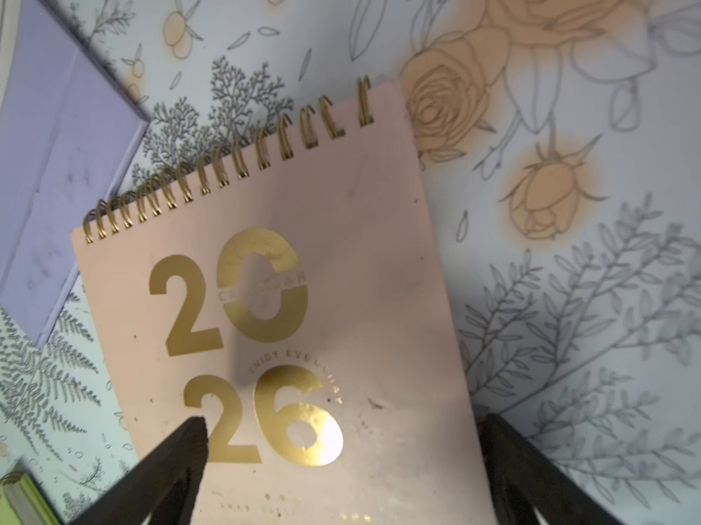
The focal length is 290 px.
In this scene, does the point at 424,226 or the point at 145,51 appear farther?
the point at 145,51

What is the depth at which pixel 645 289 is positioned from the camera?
0.079m

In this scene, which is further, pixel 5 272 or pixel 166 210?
pixel 5 272

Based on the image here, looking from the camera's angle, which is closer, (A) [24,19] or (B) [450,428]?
(B) [450,428]

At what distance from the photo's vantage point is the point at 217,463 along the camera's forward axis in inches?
4.87

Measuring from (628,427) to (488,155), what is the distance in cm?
8.2

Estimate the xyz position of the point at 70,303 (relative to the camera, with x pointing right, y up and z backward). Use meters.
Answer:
(-0.151, -0.020, -0.151)

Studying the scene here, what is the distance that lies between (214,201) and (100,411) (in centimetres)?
14.8

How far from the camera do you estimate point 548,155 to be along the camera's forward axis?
80 mm

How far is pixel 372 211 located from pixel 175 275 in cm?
8.3

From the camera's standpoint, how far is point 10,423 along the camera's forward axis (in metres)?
0.195

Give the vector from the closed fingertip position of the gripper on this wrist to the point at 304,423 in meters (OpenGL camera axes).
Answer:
(-0.014, -0.004, -0.014)

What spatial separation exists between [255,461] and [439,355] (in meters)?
0.086

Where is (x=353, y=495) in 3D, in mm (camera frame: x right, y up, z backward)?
(1, -80, -107)

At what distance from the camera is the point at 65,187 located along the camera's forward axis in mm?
135

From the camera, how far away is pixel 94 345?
152 millimetres

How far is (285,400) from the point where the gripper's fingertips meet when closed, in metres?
0.026

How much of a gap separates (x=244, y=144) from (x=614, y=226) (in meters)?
0.114

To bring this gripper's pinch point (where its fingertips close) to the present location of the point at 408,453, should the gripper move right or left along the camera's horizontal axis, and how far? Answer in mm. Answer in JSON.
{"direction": "right", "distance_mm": 22}

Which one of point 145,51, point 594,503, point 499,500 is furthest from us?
point 145,51

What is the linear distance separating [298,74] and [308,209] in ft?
0.134

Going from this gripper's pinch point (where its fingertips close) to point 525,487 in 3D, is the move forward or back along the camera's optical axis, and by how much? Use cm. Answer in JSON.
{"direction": "back", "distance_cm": 1.7}

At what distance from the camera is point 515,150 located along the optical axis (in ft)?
0.268

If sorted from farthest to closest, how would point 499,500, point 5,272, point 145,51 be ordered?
point 5,272, point 145,51, point 499,500

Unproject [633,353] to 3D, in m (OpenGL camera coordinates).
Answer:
(0.076, -0.023, -0.083)

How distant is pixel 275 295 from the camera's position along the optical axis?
103 millimetres

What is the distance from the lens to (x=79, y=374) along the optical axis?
0.161 meters
